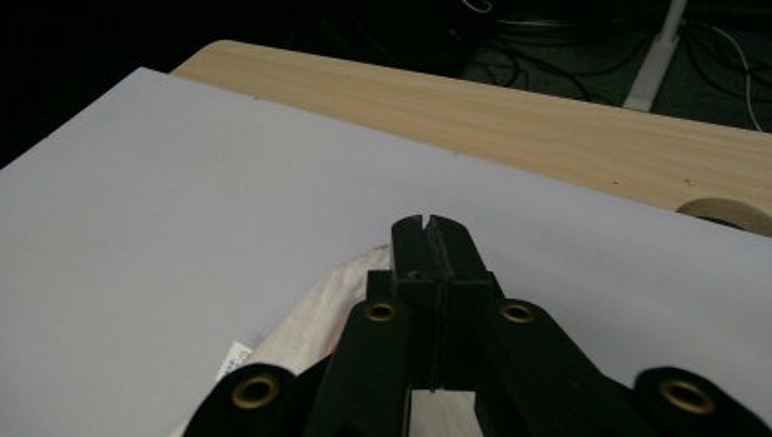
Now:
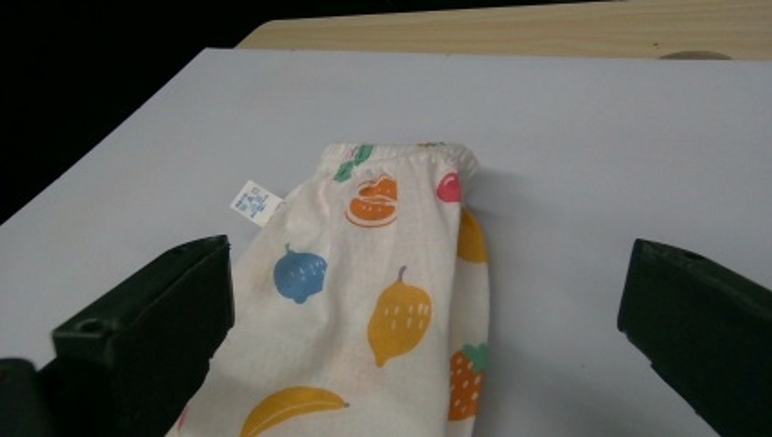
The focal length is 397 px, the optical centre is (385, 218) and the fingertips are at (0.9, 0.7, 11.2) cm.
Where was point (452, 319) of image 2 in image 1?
out of view
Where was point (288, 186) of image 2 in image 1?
[262, 329]
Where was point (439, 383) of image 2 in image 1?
out of view
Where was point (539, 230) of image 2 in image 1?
out of view
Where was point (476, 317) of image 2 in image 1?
out of view
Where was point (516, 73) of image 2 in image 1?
[545, 203]
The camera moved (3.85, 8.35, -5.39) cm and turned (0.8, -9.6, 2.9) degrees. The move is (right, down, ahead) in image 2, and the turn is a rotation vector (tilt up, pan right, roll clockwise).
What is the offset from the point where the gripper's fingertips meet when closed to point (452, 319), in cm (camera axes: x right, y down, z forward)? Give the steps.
Same point in image 1: out of view, so can't triangulate
Depth ≈ 15.6 cm
Right of the camera = (x − centre x) × depth / focal length = (452 − 385) × 15.6 / 397 = 2.6 cm
Down from the camera = (y − centre y) × depth / focal length = (319 − 218) × 15.6 / 397 = 4.0 cm
From the fingertips = (right, down, depth) − fingertips = (2.6, 4.0, 15.6) − (0.9, 0.7, 11.2) = (1.7, 3.3, 4.4) cm
Would closing now pinch that exact spot? no
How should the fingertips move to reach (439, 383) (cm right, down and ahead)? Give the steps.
Same point in image 1: out of view, so can't triangulate
Depth ≈ 14.1 cm
Right of the camera = (x − centre x) × depth / focal length = (439 − 385) × 14.1 / 397 = 1.9 cm
Down from the camera = (y − centre y) × depth / focal length = (383 − 218) × 14.1 / 397 = 5.9 cm
From the fingertips = (right, down, depth) − fingertips = (1.9, 5.9, 14.1) − (0.9, 0.7, 11.2) = (1.0, 5.2, 2.9) cm
Would closing now pinch that exact spot? no
